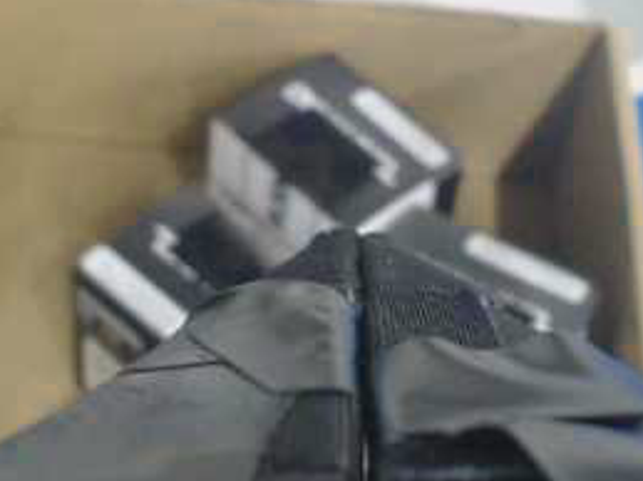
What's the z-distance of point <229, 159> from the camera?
In this image, the depth of point <229, 159> is roughly 41.9 centimeters.
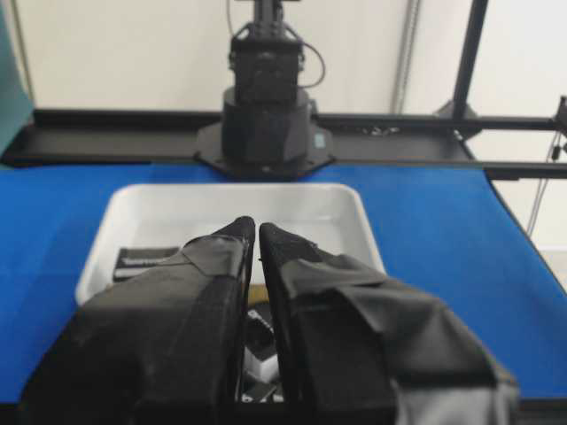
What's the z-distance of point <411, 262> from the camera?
In this image, the depth of point <411, 262> is roughly 59.4 centimeters.
